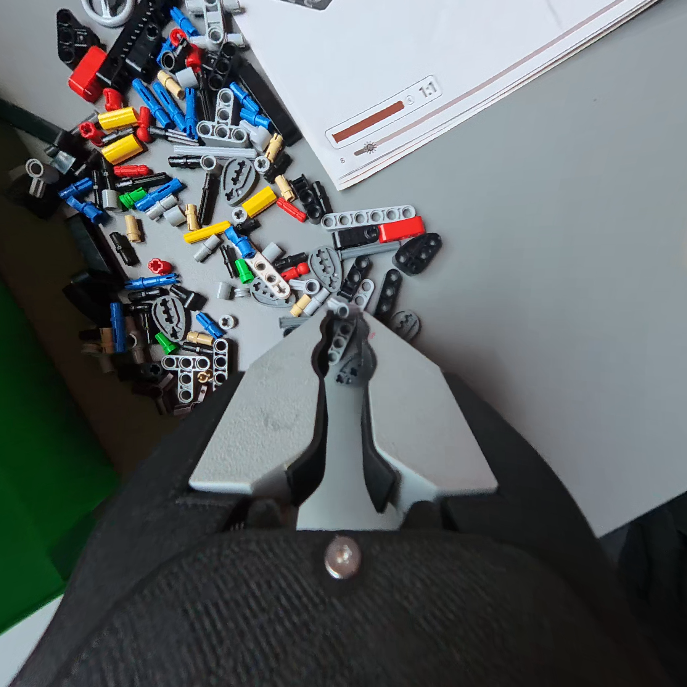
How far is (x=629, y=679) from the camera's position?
0.130 feet

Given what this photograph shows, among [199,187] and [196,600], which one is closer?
[196,600]

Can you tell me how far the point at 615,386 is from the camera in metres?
0.166

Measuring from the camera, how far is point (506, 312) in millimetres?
163

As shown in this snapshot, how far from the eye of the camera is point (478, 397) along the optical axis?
0.085 metres

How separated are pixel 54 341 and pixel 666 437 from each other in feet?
1.081

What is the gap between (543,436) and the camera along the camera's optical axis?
168mm

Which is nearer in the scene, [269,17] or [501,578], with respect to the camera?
[501,578]

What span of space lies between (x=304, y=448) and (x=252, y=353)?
99 mm

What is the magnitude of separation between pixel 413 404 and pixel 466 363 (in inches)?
3.69

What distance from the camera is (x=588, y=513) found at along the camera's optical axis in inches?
6.72

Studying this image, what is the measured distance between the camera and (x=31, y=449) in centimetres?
12.5

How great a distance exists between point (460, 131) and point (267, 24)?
0.353ft

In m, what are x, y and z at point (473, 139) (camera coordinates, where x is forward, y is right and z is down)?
(0.156, 0.067, -0.105)

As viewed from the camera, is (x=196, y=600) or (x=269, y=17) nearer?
(x=196, y=600)

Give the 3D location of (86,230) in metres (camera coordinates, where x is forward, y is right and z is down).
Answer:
(0.146, -0.121, -0.053)

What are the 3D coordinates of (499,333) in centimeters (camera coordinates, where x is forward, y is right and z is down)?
(16.3, 8.4, -0.5)

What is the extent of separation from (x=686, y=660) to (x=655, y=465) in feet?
0.731

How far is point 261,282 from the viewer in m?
0.154

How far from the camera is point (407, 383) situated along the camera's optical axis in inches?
3.57

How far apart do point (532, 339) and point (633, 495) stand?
0.107 meters
